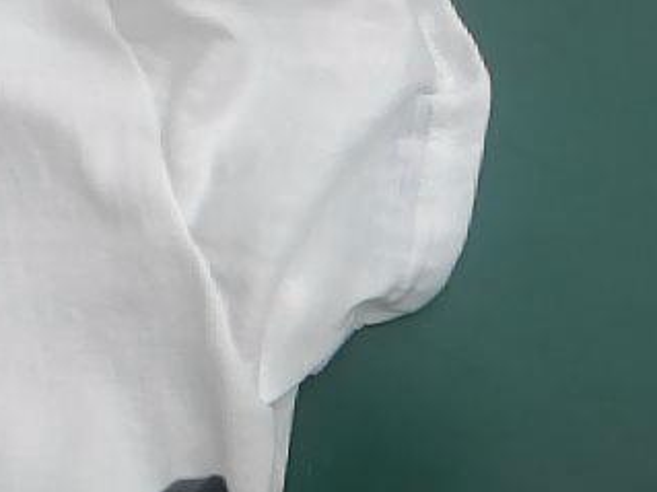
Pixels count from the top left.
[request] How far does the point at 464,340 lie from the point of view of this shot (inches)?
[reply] about 12.7 inches
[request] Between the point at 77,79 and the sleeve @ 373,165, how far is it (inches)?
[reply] about 3.8 inches
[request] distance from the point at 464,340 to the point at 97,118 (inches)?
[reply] about 5.3 inches
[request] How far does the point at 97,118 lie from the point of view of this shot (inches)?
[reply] about 13.0 inches
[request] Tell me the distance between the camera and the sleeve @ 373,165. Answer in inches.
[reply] about 12.9 inches
